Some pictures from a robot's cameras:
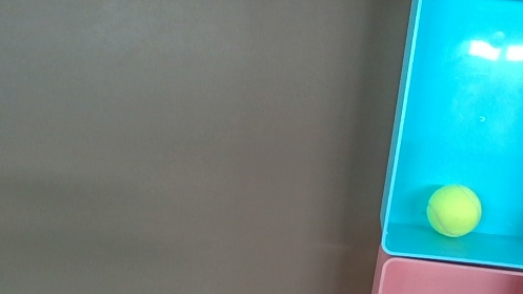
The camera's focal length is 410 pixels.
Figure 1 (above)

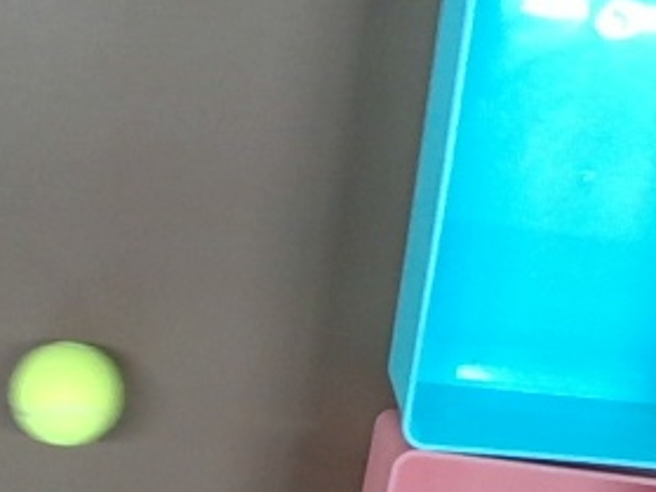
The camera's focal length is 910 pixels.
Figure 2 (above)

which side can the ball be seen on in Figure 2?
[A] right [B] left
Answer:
[B]
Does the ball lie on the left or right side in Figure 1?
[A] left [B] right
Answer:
[B]
